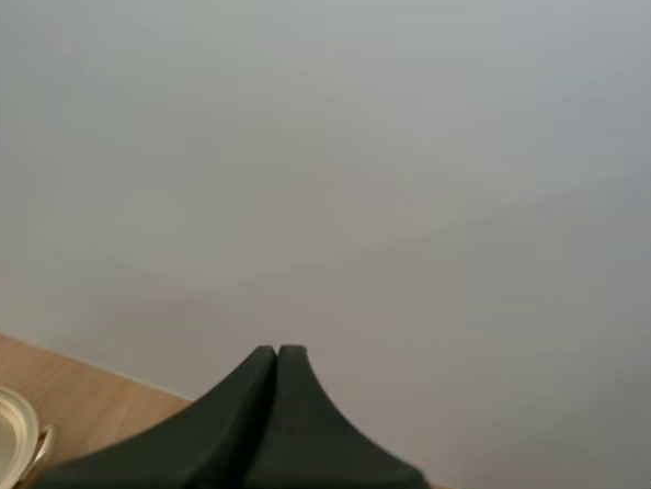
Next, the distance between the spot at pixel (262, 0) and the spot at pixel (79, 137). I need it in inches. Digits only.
9.3
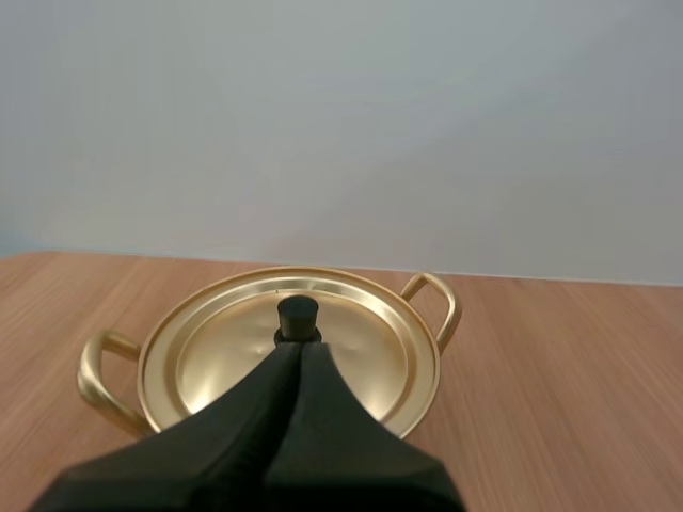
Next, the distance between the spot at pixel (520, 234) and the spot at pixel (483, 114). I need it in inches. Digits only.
5.2
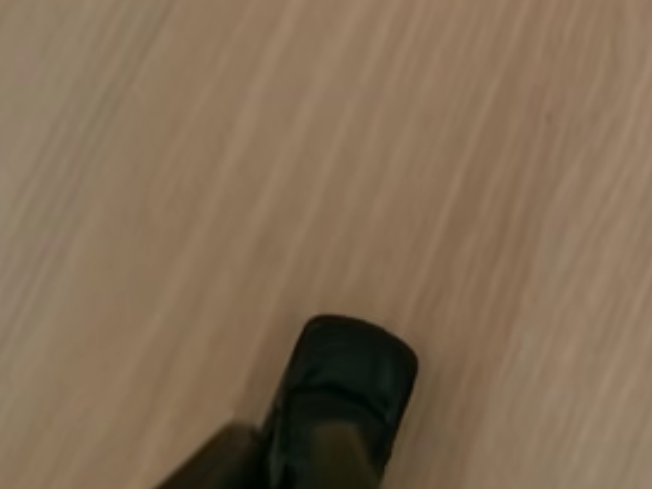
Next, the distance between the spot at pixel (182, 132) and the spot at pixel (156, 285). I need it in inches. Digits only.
1.5
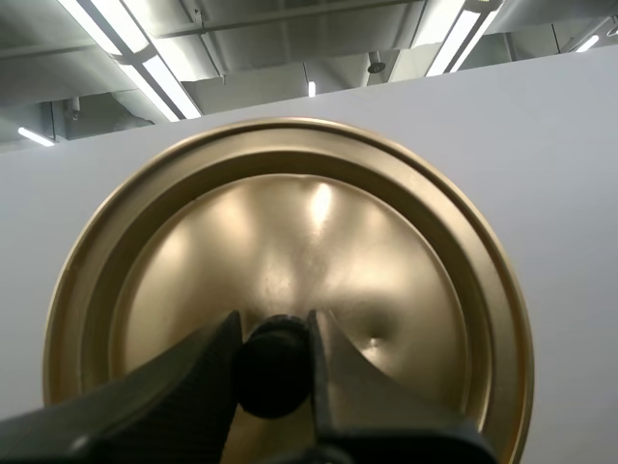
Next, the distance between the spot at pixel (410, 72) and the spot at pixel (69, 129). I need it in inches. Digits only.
121.7
